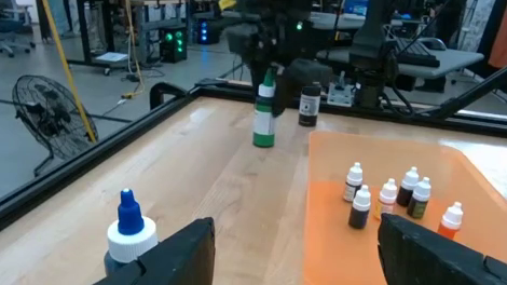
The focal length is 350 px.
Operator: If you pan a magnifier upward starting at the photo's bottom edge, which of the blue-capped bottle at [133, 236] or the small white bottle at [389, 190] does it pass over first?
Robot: The blue-capped bottle.
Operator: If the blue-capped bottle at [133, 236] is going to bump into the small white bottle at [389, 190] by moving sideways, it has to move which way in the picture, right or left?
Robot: Right.
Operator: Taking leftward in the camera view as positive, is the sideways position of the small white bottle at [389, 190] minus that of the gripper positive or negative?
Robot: Negative.
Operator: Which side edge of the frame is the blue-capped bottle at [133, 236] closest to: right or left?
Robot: Left.
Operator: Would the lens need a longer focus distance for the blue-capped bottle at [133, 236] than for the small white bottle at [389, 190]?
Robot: No.
